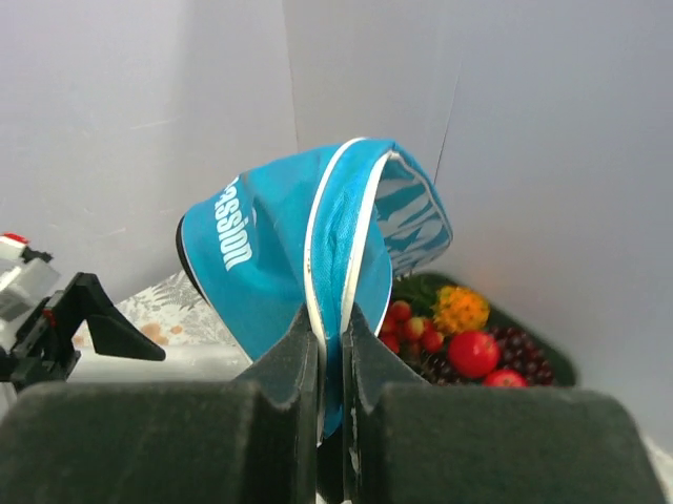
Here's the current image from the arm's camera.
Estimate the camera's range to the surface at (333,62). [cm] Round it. 81 cm
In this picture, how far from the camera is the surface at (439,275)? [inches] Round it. 33 in
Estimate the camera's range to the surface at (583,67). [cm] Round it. 49 cm
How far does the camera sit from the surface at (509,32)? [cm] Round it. 53 cm
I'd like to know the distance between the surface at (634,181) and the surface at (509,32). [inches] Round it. 10 in
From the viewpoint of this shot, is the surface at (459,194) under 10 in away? No
